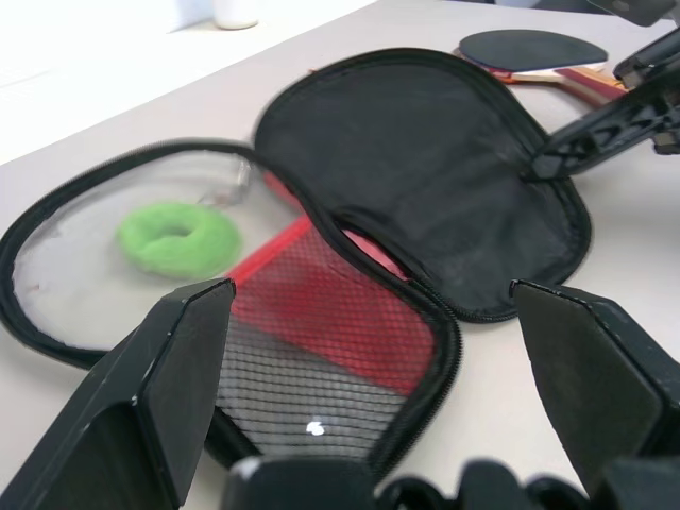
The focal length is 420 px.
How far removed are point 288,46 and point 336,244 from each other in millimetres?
409

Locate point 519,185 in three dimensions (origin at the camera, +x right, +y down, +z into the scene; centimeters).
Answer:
(12.1, -4.8, 28.1)

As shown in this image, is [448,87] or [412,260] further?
[448,87]

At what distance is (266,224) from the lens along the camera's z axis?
266mm

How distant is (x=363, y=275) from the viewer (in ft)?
0.746

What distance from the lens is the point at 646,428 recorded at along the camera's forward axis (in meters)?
0.060

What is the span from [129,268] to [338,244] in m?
0.122

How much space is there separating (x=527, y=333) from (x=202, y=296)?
73mm

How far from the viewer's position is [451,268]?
235mm

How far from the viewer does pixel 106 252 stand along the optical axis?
0.834 ft

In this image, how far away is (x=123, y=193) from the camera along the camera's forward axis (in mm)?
298

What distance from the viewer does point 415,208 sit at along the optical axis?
26.9 cm

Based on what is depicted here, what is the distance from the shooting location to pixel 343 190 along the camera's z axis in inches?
11.06

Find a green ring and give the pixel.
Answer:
[177,239]

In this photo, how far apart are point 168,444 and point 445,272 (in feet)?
0.625

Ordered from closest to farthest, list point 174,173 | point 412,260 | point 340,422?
point 340,422
point 412,260
point 174,173

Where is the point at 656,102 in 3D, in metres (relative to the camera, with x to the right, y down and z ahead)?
(0.165, -0.081, 0.216)
